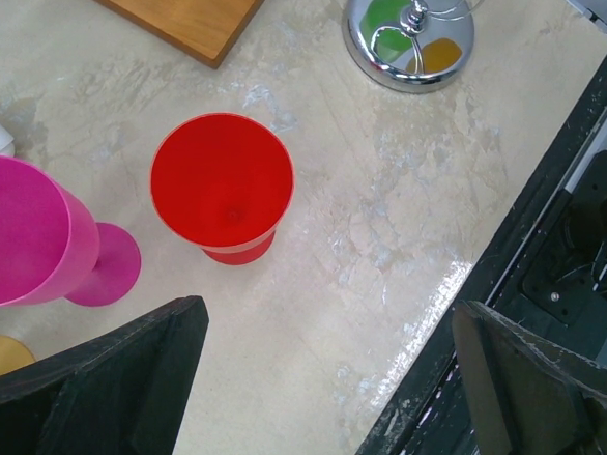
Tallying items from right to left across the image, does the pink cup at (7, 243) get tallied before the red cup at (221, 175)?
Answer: No
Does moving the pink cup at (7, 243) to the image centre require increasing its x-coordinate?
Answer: Yes
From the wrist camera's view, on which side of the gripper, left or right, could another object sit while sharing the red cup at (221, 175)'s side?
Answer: Left
